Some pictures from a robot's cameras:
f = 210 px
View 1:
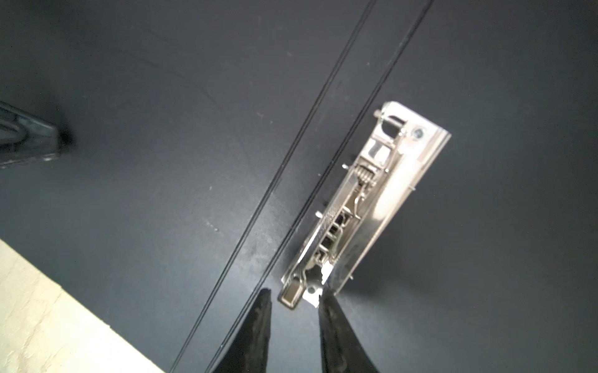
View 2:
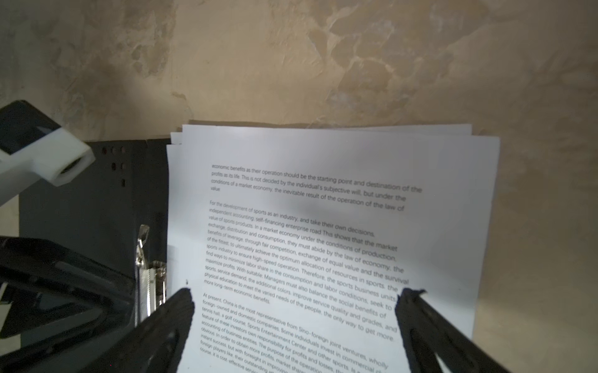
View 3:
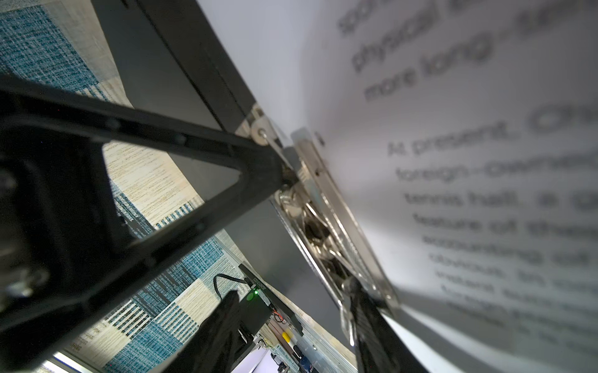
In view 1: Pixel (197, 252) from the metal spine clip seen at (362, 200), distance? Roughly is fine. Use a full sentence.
The distance separating pixel (197, 252) and the metal spine clip seen at (362, 200) is roughly 99 mm.

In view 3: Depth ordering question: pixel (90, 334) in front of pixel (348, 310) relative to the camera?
no

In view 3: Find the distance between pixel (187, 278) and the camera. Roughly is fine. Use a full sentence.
From the lens, pixel (187, 278) is about 651 mm away.

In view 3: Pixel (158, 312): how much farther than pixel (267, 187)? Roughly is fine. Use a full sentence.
The extra depth of pixel (158, 312) over pixel (267, 187) is 534 mm.

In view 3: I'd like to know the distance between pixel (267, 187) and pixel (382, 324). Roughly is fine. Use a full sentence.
The distance from pixel (267, 187) to pixel (382, 324) is 60 mm.

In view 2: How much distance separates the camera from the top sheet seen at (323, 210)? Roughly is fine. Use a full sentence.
From the lens, the top sheet seen at (323, 210) is about 144 mm away.

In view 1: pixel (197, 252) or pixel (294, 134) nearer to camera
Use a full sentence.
Between pixel (294, 134) and pixel (197, 252), the nearer to the camera turns out to be pixel (294, 134).

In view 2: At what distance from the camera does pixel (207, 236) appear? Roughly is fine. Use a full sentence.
The z-distance from the camera to pixel (207, 236) is 177 mm.

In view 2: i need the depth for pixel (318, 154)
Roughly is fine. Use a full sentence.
From the lens, pixel (318, 154) is about 144 mm away.

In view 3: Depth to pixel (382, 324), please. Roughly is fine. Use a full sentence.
Pixel (382, 324) lies at roughly 72 mm from the camera.

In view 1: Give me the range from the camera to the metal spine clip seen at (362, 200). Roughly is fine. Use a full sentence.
The z-distance from the camera to the metal spine clip seen at (362, 200) is 105 mm.

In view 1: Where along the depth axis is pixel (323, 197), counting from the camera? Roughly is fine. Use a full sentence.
As far as I can tell, pixel (323, 197) is 108 mm from the camera.

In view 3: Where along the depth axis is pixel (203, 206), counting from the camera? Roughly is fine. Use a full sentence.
Along the camera's viewing axis, pixel (203, 206) is 68 mm out.

